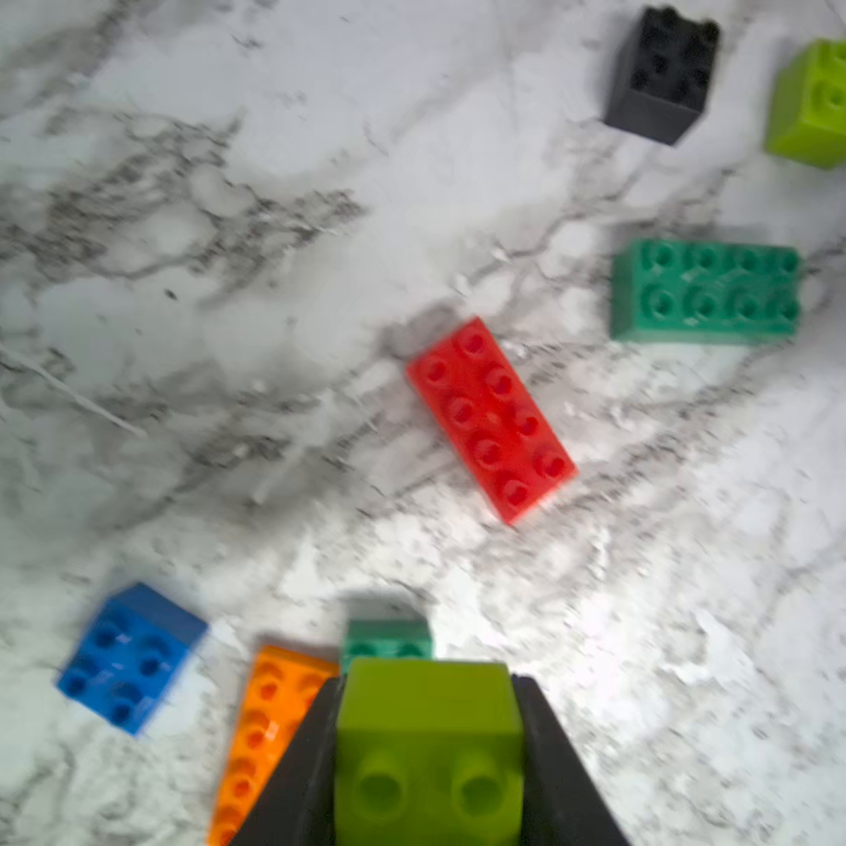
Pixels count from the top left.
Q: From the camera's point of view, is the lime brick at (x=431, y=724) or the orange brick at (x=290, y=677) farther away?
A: the orange brick
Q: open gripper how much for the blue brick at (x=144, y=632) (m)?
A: around 0.029 metres
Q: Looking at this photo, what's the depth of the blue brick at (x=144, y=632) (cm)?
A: around 14.9 centimetres
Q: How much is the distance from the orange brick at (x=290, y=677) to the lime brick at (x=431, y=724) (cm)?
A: around 10.8 centimetres
